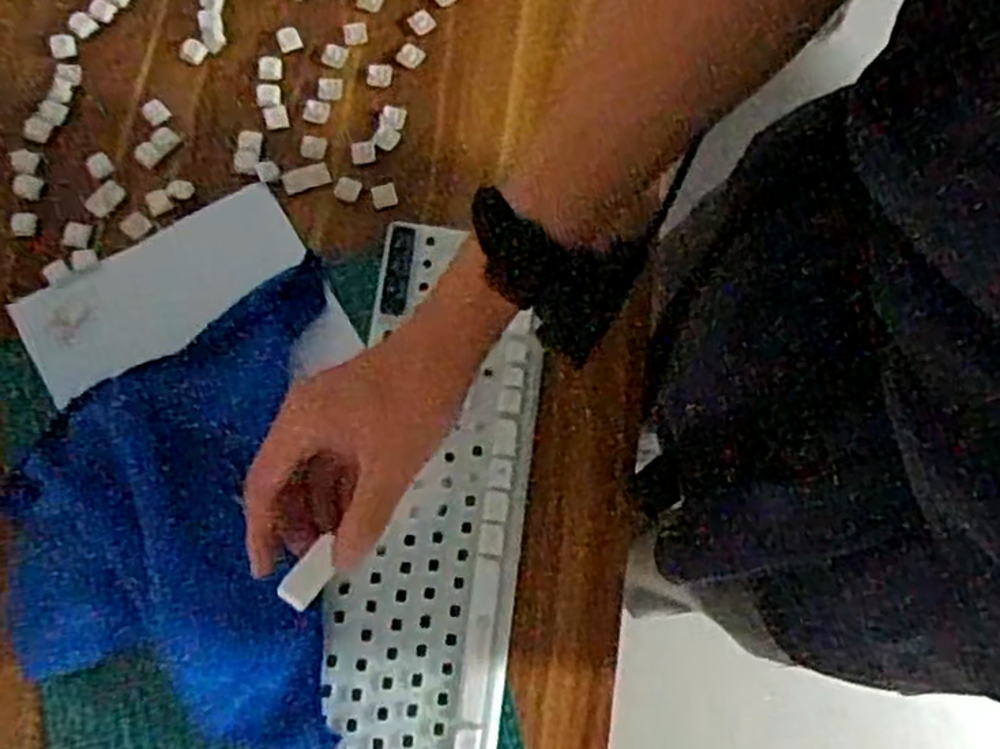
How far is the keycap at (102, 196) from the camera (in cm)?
69.6
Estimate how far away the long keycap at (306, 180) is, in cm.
70.7
